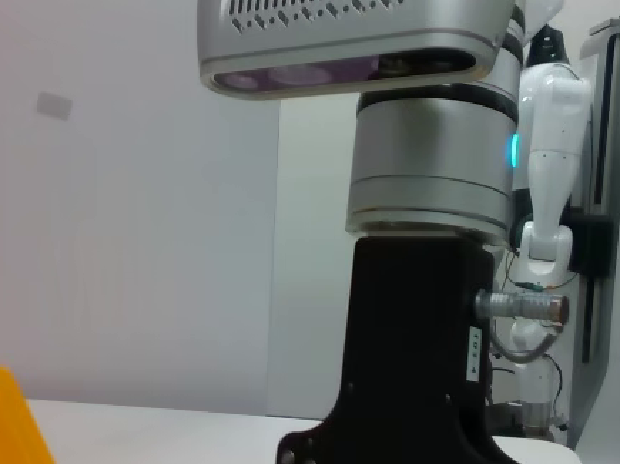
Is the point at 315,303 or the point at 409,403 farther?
the point at 315,303

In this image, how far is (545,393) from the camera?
1784mm

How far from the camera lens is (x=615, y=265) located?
75.65 inches

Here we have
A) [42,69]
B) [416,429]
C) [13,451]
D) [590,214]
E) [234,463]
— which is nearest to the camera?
[416,429]

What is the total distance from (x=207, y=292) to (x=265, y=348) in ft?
0.247

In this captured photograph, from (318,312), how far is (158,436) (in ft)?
7.178

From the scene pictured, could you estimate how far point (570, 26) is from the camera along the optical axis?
2.677 meters

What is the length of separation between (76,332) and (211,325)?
0.125 meters

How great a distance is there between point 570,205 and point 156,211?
1.419 m

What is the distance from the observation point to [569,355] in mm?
2012

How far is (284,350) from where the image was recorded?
2899 mm

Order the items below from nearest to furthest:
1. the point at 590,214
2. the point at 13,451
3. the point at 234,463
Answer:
the point at 13,451 → the point at 234,463 → the point at 590,214

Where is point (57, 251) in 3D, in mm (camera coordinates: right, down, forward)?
(-231, 18, 796)

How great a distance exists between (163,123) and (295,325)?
2.141 meters

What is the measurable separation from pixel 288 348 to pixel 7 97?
86.07 inches

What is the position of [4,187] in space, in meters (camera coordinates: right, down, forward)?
(-0.277, -0.041, 0.789)

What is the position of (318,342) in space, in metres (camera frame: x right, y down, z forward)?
(0.028, 0.368, 2.893)

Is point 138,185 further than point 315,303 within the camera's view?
No

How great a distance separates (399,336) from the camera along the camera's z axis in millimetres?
315

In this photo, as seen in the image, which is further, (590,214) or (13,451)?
(590,214)

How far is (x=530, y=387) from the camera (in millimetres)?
1793

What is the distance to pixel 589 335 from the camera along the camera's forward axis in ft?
6.519

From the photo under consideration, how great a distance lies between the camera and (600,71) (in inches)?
77.11
